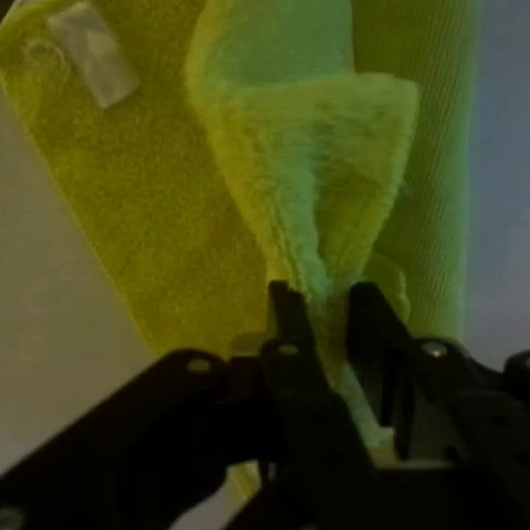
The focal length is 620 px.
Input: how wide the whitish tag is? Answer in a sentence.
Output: It measures about 19 millimeters.
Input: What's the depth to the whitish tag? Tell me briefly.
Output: Looks like 230 millimeters.
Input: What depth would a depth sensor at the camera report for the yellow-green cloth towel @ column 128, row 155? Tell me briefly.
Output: Looks like 255 millimeters.
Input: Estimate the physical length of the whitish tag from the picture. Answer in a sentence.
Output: It's 38 millimeters long.
